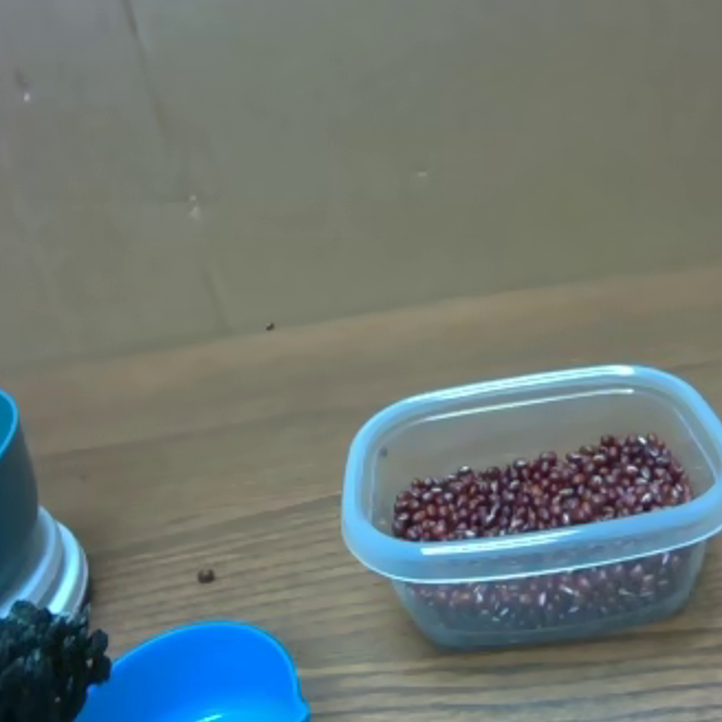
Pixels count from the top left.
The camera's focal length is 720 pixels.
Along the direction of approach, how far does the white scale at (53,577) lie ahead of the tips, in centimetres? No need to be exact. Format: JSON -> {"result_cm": 20}
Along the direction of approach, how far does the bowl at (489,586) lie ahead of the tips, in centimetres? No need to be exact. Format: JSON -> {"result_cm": 14}
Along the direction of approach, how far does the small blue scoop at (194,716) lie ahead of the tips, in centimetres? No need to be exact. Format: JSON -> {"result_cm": 13}
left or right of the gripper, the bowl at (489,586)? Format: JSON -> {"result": "right"}
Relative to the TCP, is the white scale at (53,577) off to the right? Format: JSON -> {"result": false}
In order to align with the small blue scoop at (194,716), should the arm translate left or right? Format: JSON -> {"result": "left"}
